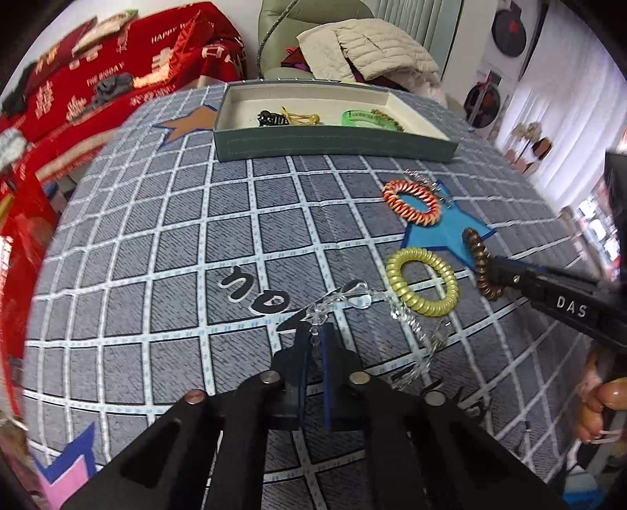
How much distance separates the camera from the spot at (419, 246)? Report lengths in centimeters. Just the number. 17.6
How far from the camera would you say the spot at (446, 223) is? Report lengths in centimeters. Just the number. 19.8
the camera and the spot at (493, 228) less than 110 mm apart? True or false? False
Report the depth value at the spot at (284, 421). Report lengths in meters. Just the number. 0.065
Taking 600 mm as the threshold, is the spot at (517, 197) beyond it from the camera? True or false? False
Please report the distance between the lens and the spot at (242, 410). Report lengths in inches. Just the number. 2.4
